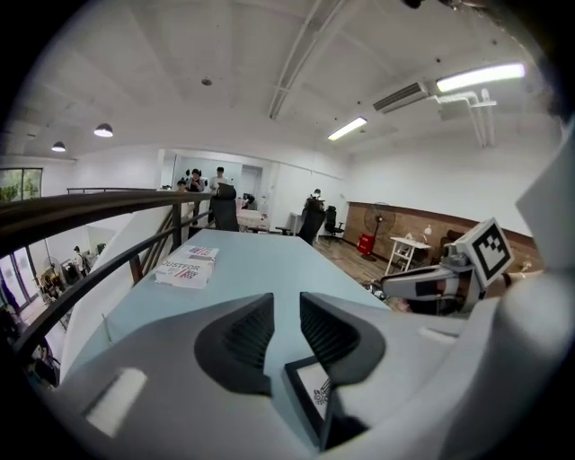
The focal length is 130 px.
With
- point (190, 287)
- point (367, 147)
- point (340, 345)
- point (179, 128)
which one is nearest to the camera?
point (340, 345)

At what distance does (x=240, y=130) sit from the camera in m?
2.892

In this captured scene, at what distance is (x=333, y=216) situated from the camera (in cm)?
405.8

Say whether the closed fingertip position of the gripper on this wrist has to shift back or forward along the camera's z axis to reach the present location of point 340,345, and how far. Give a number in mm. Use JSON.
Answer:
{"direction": "back", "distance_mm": 52}

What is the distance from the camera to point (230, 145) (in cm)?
292.0

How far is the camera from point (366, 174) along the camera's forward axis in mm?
3350

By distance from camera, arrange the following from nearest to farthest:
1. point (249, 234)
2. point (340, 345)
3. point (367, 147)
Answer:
point (340, 345) → point (249, 234) → point (367, 147)

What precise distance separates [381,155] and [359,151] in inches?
34.10

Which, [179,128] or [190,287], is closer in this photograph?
[190,287]

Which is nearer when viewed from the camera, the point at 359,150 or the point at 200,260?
the point at 200,260

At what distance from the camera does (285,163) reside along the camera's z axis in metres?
3.426

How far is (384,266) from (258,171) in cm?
561.3

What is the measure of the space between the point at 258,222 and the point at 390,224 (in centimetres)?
292.3

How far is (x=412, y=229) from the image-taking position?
2.198m

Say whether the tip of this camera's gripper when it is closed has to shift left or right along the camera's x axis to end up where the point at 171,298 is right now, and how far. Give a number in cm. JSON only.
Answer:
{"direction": "left", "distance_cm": 31.3}

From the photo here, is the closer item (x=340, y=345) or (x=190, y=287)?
(x=340, y=345)

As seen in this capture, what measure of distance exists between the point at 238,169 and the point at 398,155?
4.937 metres

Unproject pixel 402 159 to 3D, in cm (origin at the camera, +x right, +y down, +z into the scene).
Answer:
(255.0, -152.3, 231.2)

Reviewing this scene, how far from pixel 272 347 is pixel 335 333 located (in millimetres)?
245

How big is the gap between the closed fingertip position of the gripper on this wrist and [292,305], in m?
0.299

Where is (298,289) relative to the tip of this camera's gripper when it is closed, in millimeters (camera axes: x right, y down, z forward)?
(26, 161, 322)

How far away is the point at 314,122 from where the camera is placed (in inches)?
121.18

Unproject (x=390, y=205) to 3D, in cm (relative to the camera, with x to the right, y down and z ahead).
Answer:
(237.0, -50.6, 269.1)

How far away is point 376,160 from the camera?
9.781ft

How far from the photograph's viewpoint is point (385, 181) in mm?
2770

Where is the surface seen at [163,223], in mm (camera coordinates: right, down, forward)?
(-2595, -76, 2185)

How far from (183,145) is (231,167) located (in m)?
2.006
